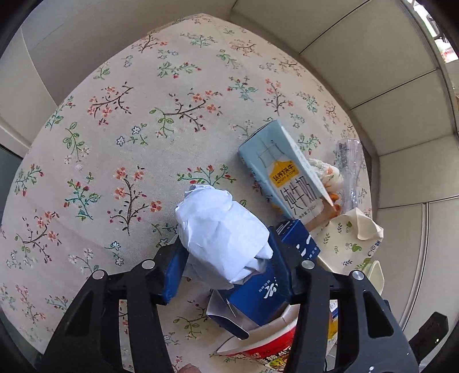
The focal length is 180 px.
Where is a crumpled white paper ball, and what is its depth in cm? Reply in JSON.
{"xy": [221, 229], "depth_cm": 9.0}
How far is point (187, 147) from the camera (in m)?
0.168
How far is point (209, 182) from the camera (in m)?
0.173
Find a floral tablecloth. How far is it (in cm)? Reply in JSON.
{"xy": [129, 129], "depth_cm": 14.6}
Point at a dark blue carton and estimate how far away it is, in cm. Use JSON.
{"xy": [258, 292], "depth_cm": 13.4}
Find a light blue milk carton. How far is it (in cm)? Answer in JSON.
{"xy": [281, 178], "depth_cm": 17.0}
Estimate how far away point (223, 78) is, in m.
0.193
